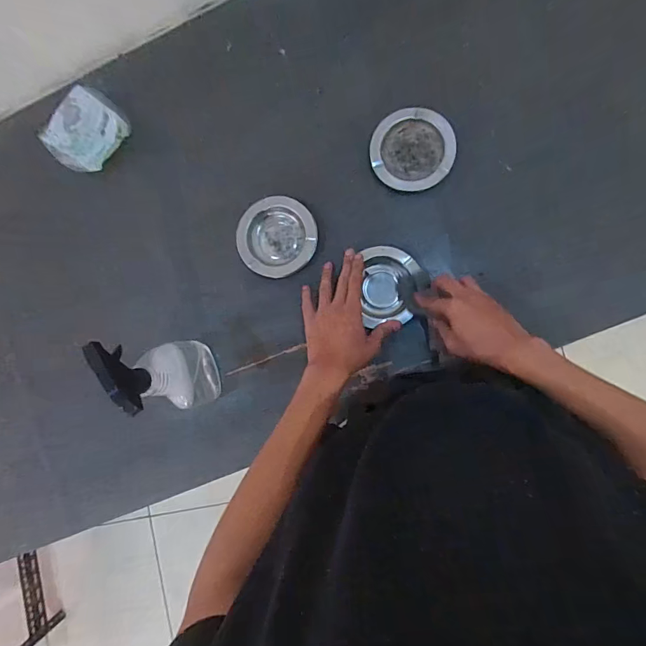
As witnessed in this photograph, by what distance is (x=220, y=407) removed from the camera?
2.117ft

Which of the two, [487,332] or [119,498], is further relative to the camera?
[119,498]

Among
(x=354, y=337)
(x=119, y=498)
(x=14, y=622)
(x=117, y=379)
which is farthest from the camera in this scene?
(x=14, y=622)

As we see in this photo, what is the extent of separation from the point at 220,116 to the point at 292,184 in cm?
16.0

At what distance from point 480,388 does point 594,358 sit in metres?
1.05

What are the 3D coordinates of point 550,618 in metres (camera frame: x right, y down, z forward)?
(0.197, 0.256, 0.357)

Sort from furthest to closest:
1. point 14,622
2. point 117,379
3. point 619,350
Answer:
point 14,622 > point 619,350 > point 117,379

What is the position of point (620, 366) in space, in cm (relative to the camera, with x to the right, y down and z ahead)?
(90.3, 13.2, 125.3)

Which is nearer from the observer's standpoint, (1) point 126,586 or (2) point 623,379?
(2) point 623,379

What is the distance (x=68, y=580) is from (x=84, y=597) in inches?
3.70

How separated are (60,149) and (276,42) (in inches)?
14.80

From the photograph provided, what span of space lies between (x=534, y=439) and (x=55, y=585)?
5.468 feet

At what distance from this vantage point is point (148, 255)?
2.133ft

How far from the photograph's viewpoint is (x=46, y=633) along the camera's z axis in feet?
4.56

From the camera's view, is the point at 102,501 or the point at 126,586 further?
the point at 126,586

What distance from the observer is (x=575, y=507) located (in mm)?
366

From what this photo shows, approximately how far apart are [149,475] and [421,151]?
25.11 inches

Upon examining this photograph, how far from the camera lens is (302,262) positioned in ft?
2.03

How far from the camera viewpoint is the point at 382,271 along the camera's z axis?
0.61 m

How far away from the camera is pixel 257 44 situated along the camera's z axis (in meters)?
0.67

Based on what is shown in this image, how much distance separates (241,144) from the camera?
2.239 ft

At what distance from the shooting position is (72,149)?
24.73 inches

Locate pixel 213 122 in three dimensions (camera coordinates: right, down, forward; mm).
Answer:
(-179, -327, 675)
